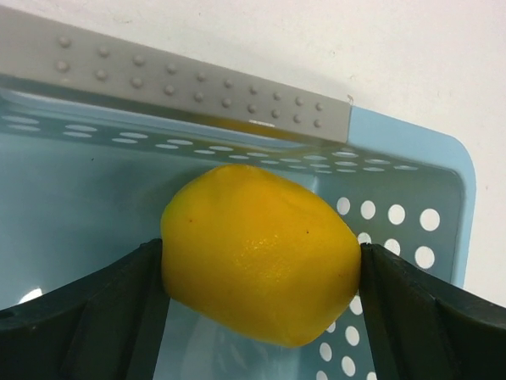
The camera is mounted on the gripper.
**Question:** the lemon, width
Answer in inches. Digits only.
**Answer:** 2.8

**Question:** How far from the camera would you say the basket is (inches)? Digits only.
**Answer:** 5.7

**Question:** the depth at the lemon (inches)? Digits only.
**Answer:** 4.4

